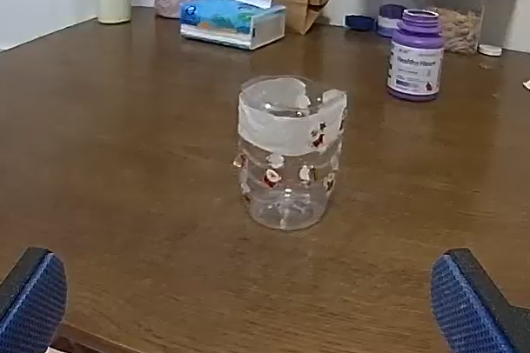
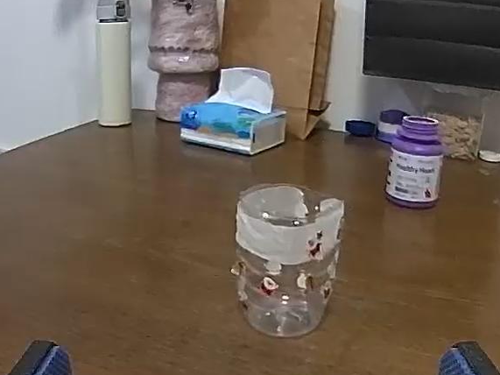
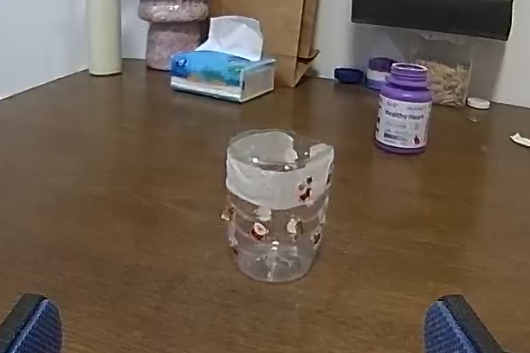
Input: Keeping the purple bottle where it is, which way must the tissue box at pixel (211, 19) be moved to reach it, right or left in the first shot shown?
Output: right
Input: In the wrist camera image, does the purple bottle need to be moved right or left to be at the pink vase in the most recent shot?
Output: left
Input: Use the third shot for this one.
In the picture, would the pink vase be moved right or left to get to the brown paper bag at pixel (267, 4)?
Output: right
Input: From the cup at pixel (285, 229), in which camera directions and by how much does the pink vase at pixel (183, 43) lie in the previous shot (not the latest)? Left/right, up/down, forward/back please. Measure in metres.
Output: left by 0.143, then up by 0.287, then forward by 0.579
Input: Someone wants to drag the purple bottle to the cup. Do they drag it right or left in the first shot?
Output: left
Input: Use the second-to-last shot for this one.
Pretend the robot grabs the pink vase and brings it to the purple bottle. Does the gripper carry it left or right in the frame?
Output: right
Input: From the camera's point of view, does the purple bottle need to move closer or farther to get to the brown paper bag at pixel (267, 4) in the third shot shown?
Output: farther
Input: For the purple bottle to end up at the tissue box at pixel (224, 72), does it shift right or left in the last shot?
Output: left
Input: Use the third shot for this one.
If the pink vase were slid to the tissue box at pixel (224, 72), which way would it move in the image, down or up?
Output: down
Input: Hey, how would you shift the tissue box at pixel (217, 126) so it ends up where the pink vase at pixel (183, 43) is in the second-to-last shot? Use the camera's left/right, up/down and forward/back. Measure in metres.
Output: left by 0.070, then up by 0.164, then forward by 0.123
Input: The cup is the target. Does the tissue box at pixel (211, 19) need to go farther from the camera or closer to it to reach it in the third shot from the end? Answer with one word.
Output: closer
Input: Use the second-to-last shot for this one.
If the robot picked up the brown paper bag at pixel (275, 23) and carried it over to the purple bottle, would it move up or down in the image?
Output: down
